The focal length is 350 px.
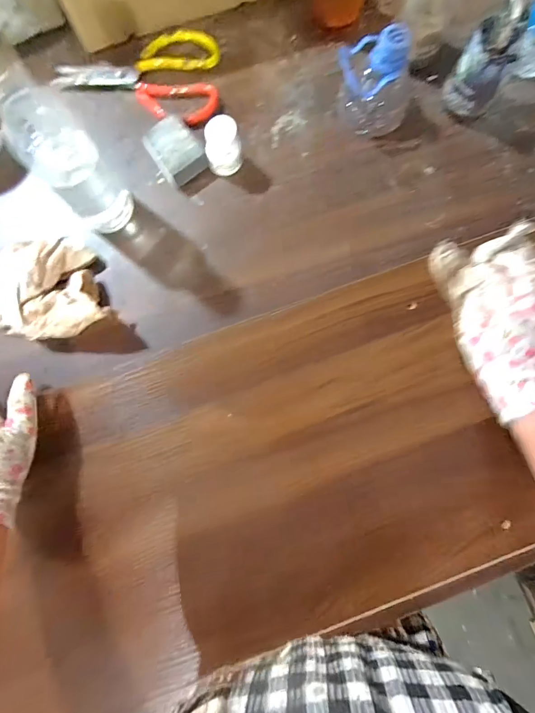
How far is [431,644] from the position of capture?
41.7cm

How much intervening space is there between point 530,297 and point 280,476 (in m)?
0.325

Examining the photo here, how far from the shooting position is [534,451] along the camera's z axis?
1.106 ft

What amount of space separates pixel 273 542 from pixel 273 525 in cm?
1.8

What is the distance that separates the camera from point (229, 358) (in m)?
0.426

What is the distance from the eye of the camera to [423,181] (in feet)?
1.458

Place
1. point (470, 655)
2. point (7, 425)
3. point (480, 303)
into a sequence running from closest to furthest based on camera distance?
1. point (7, 425)
2. point (480, 303)
3. point (470, 655)

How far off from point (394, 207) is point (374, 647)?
44.3 centimetres

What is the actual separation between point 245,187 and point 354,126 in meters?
0.160

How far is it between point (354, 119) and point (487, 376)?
34.8cm

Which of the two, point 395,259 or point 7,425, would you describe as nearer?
point 7,425

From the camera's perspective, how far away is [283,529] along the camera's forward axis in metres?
0.400

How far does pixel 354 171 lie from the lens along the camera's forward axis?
17.02 inches

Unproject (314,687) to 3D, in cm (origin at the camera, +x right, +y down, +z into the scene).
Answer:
(2.9, 20.3, 21.5)

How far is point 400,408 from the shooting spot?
394 mm

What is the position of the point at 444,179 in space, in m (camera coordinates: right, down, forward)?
(0.226, -0.226, 0.449)

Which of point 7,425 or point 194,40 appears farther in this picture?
point 194,40

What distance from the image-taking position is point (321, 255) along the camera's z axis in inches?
17.10

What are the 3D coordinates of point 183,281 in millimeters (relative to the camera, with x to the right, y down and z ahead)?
(-102, -90, 425)

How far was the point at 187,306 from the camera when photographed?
424 millimetres

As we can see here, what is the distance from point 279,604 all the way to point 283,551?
0.051m

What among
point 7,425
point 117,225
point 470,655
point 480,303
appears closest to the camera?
point 7,425
